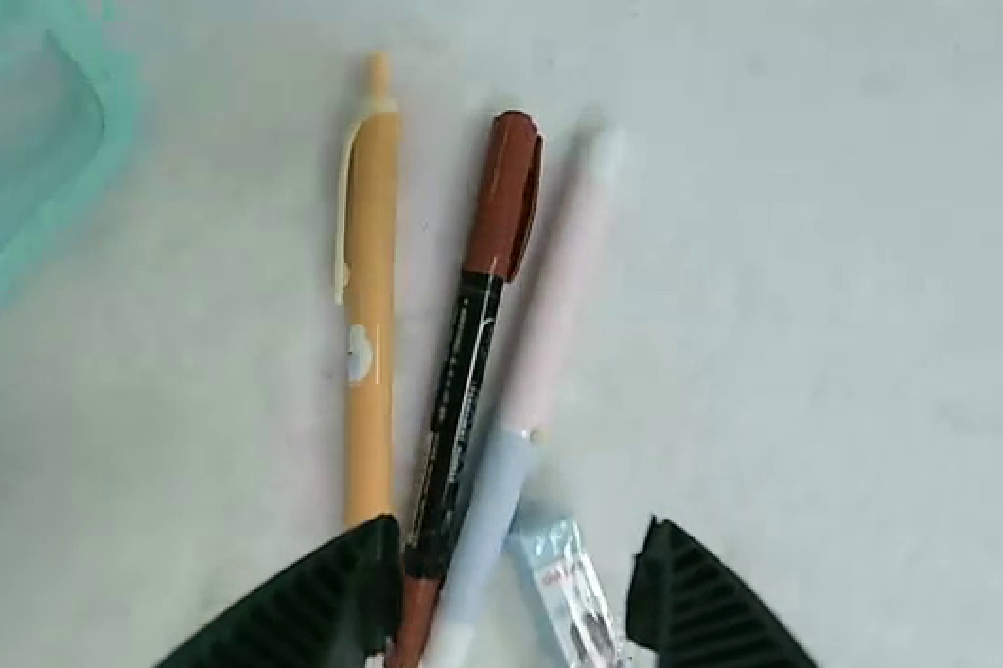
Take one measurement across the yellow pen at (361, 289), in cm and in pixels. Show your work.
Physical size ≈ 1.4 cm
Endpoints: (336, 289), (393, 291)
Apparent size = √((393 − 336)² + (291 − 289)²) = 57 px
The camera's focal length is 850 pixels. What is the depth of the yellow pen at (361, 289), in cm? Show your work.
Distance = focal length × physical size ÷ apparent size = 850 × 1.4 ÷ 57 = 20.9 cm
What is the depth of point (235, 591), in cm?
21.0
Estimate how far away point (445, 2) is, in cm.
21.3
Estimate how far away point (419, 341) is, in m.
0.214
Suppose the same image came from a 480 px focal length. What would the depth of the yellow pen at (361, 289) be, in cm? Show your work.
Distance = focal length × physical size ÷ apparent size = 480 × 1.4 ÷ 57 = 11.8 cm
